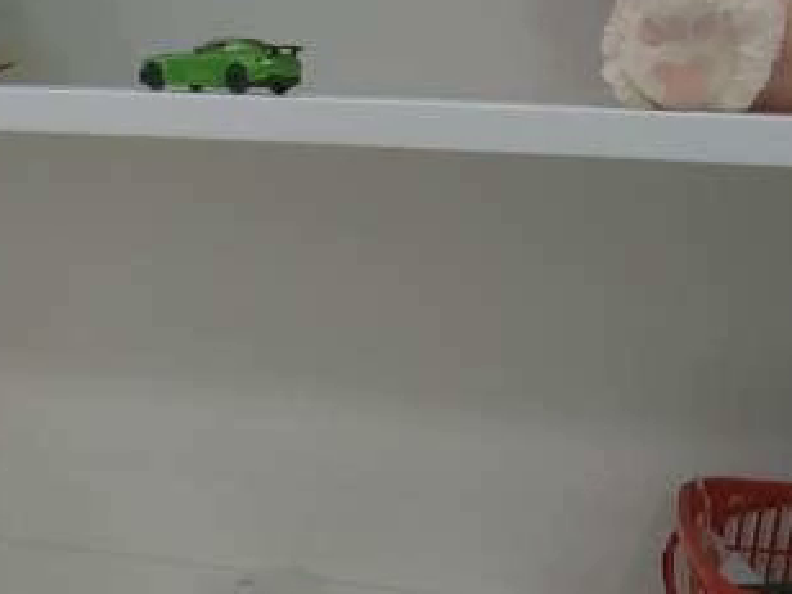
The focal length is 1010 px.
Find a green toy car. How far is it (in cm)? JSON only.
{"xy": [222, 65], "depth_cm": 46.4}
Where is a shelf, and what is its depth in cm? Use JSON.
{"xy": [502, 129], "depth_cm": 40.0}
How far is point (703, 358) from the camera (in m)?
0.64
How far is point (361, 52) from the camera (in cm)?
63.1
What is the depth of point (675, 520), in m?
0.68
